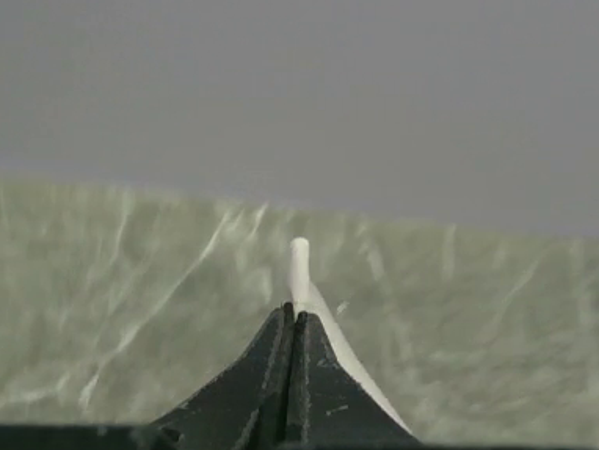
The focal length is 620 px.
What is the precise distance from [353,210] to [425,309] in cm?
10.3

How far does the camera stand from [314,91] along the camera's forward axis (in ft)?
1.346

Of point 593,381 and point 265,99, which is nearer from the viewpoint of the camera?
point 265,99

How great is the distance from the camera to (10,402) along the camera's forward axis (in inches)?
14.03

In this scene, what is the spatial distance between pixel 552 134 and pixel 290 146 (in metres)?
0.205

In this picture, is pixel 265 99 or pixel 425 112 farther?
pixel 425 112

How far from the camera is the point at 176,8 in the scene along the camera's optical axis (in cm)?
34.6

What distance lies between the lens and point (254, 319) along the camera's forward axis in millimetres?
440

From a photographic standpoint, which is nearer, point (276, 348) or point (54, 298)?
point (276, 348)

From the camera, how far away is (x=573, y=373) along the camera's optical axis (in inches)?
20.31

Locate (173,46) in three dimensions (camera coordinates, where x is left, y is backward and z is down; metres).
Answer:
(0.074, -0.367, -0.105)

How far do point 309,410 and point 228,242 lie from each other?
0.387 metres

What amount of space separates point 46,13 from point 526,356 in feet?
1.421

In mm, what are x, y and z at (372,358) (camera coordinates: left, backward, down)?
(-55, -456, 100)

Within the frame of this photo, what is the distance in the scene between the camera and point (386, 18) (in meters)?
0.366

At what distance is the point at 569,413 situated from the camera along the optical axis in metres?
0.491

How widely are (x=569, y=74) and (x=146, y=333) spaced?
0.338m

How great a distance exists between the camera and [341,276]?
1.597ft

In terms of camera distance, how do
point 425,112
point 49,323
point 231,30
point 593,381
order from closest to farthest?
point 231,30 → point 49,323 → point 425,112 → point 593,381

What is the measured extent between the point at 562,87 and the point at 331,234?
205mm

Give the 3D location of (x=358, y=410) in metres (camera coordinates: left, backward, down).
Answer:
(-0.008, -0.086, 0.026)

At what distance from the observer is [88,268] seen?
418mm

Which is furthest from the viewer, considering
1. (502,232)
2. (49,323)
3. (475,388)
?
(502,232)
